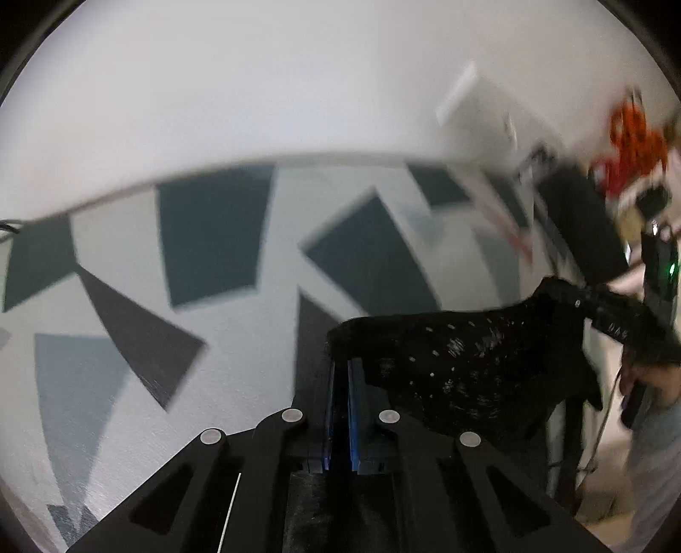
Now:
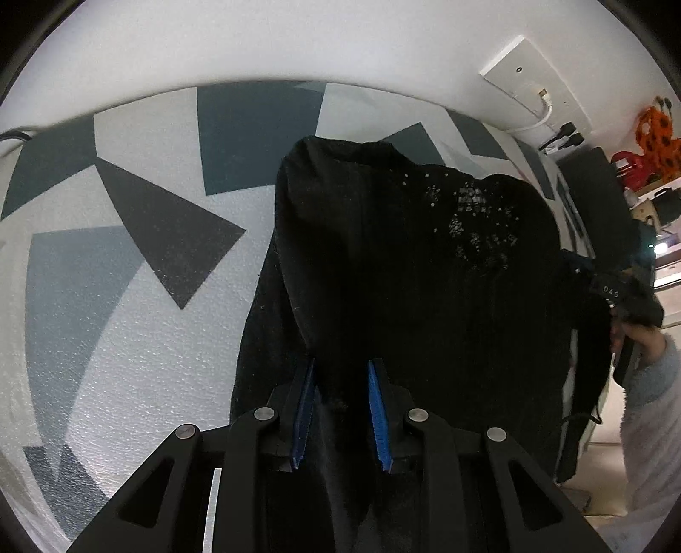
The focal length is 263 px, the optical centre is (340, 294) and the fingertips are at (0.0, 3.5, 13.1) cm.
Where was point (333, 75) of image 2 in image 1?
[285, 149]
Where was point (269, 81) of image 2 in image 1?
[221, 173]
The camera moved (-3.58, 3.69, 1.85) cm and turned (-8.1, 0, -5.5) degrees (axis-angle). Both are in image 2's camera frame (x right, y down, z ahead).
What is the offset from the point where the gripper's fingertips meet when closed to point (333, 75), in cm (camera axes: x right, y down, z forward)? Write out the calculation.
In image 1: (285, 149)
Lens distortion: too large to triangulate
Estimated depth ≈ 19.1 cm
Right of the camera ≈ -0.7 cm
Down from the camera ≈ -21.7 cm
From the fingertips = (right, down, depth) - fingertips = (-0.7, -21.7, 19.1) - (0.0, 3.5, 13.1) = (-0.7, -25.2, 6.0) cm
Between the fingers? no
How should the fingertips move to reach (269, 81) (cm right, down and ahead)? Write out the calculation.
In image 1: (221, 173)
Lens distortion: noticeable, but triangulation still works here
Corrected for the turn = (221, 173) rotated by (8.1, 0, 5.5) degrees = (226, 112)
Disparity in x = 226 - 269 = -43 px
Pixels from centre = 226 - 340 = -114 px
Depth = (focal length × move right - pixels from centre × move ahead) / disparity = (263 × (-3.58) - (-114) × 1.85) / (-43) = (-941.54 - (-210.9)) / (-43) = -730.64 / (-43) = 17.0 cm
Right of the camera ≈ -6.3 cm
Down from the camera ≈ -19.1 cm
From the fingertips = (right, down, depth) - fingertips = (-6.3, -19.1, 17.0) - (0.0, 3.5, 13.1) = (-6.3, -22.6, 3.9) cm
Between the fingers? no
